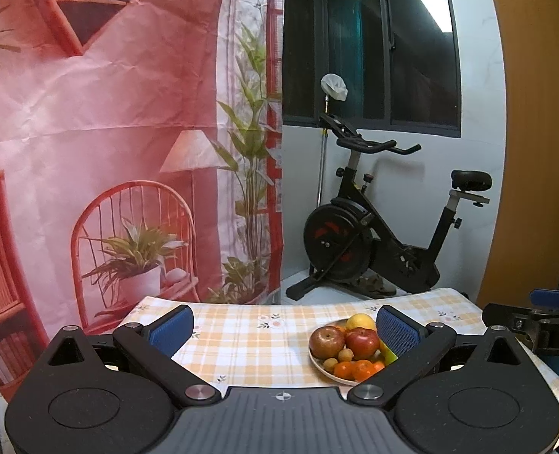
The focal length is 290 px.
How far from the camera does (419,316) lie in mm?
615

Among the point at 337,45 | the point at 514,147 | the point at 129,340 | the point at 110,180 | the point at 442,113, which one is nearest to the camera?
the point at 129,340

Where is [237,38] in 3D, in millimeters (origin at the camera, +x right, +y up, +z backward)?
(-150, 675, -848)

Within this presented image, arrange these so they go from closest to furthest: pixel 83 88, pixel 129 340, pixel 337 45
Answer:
pixel 129 340, pixel 83 88, pixel 337 45

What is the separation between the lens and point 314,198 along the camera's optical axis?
6.244 feet

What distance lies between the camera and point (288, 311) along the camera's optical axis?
66.9cm

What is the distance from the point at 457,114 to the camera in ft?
4.278

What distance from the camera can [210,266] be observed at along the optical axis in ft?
3.170

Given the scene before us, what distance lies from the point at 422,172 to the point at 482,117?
0.491 meters

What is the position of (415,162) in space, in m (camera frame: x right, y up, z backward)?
(0.774, 0.379, -1.477)

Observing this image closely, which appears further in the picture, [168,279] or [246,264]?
[246,264]

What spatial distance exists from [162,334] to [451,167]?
5.299 feet

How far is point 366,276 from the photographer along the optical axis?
170.5 centimetres

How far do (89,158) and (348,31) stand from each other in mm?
1987

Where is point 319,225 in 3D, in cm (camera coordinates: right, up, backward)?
(23.7, 1.0, -169.2)

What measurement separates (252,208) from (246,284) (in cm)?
30.7

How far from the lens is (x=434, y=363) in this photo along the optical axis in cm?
6.8

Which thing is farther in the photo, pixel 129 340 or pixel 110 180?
pixel 110 180

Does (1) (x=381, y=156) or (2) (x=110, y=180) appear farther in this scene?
(1) (x=381, y=156)

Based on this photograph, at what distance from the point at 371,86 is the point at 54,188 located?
6.131ft

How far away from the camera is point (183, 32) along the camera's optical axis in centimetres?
66.3

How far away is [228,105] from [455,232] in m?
1.328

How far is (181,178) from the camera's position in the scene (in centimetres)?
79.3
